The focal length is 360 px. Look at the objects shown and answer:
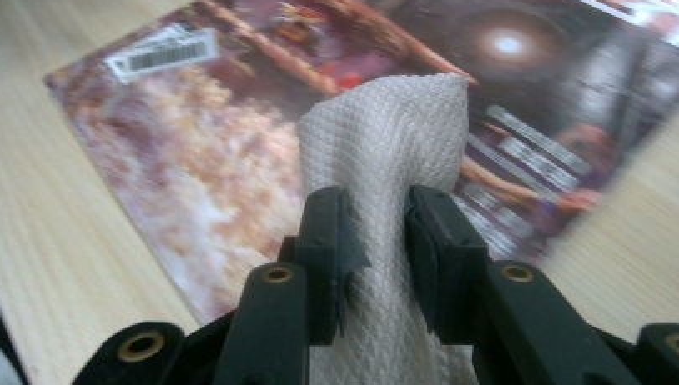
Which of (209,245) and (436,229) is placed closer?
(436,229)

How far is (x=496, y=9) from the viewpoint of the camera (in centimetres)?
16.5

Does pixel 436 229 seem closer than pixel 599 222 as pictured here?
Yes

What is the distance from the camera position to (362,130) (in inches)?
3.66

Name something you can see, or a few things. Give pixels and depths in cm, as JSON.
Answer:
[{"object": "folded white paper towel", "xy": [389, 167], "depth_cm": 8.9}, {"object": "cover", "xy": [239, 149], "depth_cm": 13.3}]

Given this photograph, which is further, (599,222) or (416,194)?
(599,222)

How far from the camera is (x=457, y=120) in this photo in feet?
0.322

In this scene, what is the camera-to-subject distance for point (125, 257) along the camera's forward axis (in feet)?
0.398

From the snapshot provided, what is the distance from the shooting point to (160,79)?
150 mm

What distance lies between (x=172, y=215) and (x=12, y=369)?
0.062 m

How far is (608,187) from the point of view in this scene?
0.127 m

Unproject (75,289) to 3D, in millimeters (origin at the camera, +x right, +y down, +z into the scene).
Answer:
(-86, 31, 117)

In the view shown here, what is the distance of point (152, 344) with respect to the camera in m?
0.057

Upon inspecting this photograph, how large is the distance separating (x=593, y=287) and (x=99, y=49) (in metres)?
0.215

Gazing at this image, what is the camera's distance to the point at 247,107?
14.2 cm

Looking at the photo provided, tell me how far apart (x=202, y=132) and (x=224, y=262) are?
0.173ft

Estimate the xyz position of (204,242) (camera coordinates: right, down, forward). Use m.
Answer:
(-0.044, 0.016, 0.117)
